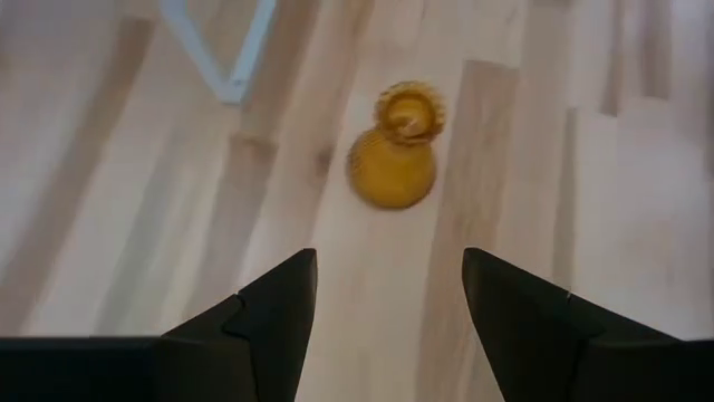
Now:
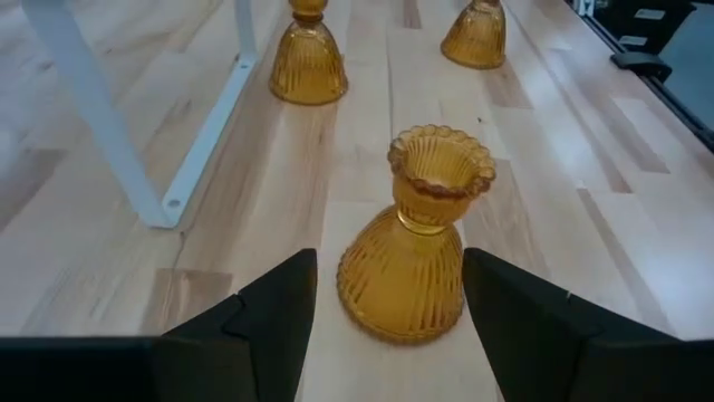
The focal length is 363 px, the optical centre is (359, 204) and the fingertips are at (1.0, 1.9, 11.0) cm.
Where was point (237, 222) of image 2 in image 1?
[283, 103]
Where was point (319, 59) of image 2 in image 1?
out of view
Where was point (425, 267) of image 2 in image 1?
[405, 165]
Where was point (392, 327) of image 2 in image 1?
[379, 197]
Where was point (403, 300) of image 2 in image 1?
[387, 184]
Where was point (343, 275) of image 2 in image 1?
[351, 157]
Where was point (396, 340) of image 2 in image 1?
[382, 204]
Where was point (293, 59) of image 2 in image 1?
out of view
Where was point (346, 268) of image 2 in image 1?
[354, 153]
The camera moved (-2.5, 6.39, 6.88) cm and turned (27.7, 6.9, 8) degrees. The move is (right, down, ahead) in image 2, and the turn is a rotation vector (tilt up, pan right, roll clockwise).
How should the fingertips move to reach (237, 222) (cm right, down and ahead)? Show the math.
In image 1: (283, 103)
Lens distortion: small
Corrected for the turn = (283, 103) rotated by (-27.7, -6.9, -8) degrees = (235, 297)
Parallax in y = 297 − 222 = 75 px
Pixels from centre = 297 − 204 = 93 px
Depth = (focal length × move down − pixels from centre × move ahead) ÷ parallax = (363 × 6.39 − 93 × 6.88) ÷ 75 = (2319.57 − 639.84) ÷ 75 = 1679.73 ÷ 75 = 22.4 cm
Right of the camera = (x − centre x) × depth ÷ focal length = (237 − 359) × 22.4 ÷ 363 = -7.5 cm
Down from the camera = (y − centre y) × depth ÷ focal length = (222 − 204) × 22.4 ÷ 363 = 1.1 cm
Offset = (right, down, depth) − fingertips = (-7.5, 1.1, 22.4) − (1.0, 1.9, 11.0) = (-8.5, -0.8, 11.4) cm
Would closing now pinch that exact spot? no
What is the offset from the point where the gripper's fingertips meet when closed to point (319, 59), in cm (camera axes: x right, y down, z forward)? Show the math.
In image 1: out of view, so can't triangulate
Depth by eye ≈ 29.6 cm
Right of the camera = (x − centre x) × depth ÷ focal length = (319 − 359) × 29.6 ÷ 363 = -3.3 cm
Down from the camera = (y − centre y) × depth ÷ focal length = (59 − 204) × 29.6 ÷ 363 = -11.8 cm
Offset = (right, down, depth) − fingertips = (-3.3, -11.8, 29.6) − (1.0, 1.9, 11.0) = (-4.3, -13.7, 18.6) cm
Would closing now pinch that exact spot? no
